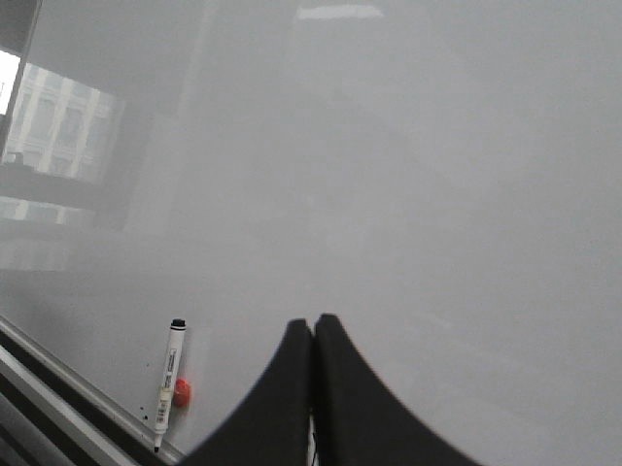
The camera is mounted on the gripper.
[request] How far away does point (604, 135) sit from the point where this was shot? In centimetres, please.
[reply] About 30.0 cm from the camera.
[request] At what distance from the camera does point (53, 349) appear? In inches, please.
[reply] Around 24.7 in.
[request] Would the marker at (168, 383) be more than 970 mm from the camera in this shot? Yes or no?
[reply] no
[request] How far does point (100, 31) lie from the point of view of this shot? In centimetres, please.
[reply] Depth: 64.9 cm.
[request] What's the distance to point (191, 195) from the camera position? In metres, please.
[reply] 0.520 m, roughly.
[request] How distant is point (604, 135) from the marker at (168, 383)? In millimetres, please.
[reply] That's roughly 426 mm.
